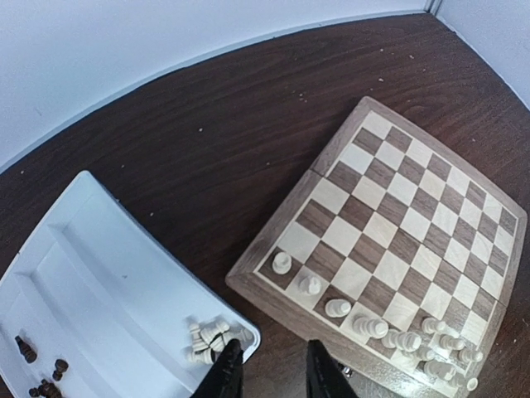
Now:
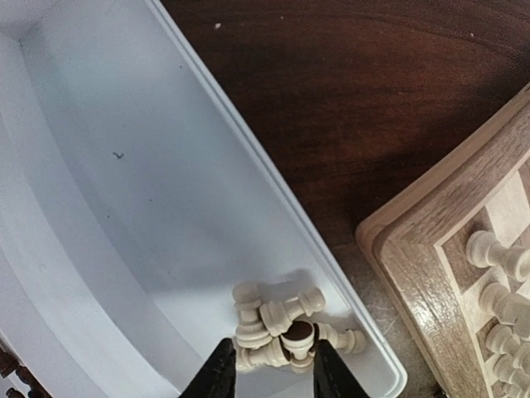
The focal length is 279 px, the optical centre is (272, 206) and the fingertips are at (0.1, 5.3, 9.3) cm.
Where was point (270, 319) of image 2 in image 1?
[205, 336]
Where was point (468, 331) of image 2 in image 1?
[301, 307]
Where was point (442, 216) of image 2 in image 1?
[252, 258]
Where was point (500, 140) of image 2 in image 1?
[276, 213]
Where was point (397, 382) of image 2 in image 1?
[255, 340]
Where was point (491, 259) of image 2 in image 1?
[290, 267]
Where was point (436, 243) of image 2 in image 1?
[254, 271]
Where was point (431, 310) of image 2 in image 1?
[270, 303]
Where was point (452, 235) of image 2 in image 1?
[262, 265]
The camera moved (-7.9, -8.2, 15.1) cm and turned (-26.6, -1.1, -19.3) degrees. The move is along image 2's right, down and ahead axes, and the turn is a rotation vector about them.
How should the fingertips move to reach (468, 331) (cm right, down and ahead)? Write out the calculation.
Same point in image 1: (301, 307)
Lens distortion: too large to triangulate
Estimated depth ≈ 10.9 cm
Right of the camera ≈ 10.0 cm
Down from the camera ≈ 6.4 cm
Offset = (right, down, depth) - fingertips = (10.0, 6.4, 10.9) - (0.1, 5.3, 9.3) = (9.9, 1.1, 1.6) cm
If I closed now, would that point be between the fingertips? no
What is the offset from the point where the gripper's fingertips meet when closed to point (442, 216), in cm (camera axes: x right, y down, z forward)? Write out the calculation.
Same point in image 1: (252, 258)
Lens distortion: too large to triangulate
Estimated depth ≈ 10.1 cm
Right of the camera ≈ 7.0 cm
Down from the camera ≈ 0.4 cm
Offset = (right, down, depth) - fingertips = (7.0, 0.4, 10.1) - (0.1, 5.3, 9.3) = (6.9, -4.9, 0.8) cm
If I closed now, would that point be between the fingertips? no
